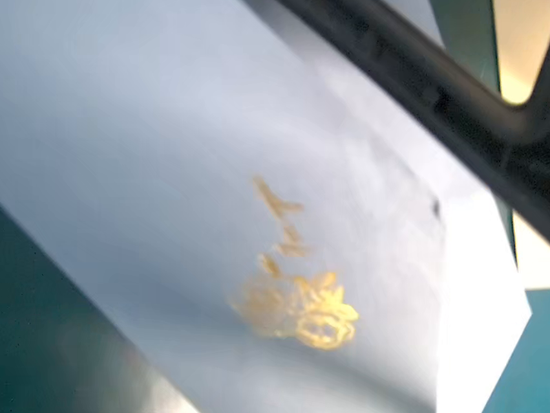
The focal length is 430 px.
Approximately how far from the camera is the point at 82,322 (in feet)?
0.256

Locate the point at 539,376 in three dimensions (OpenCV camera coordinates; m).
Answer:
(0.114, 0.069, 0.169)

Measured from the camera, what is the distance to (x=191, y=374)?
0.288ft

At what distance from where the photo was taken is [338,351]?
4.17 inches

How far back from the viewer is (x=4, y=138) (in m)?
0.071

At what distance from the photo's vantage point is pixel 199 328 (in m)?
0.088

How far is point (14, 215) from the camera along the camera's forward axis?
0.072 metres

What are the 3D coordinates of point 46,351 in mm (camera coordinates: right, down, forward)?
(-34, 21, 76)

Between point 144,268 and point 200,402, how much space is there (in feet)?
0.090

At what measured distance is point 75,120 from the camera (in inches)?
2.94

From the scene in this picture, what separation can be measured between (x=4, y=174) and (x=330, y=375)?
75 millimetres

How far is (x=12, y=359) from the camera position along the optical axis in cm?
7.3

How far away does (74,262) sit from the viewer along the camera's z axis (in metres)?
0.076

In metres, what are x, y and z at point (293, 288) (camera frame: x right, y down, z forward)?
(0.005, 0.017, 0.097)

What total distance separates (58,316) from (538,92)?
0.256 ft
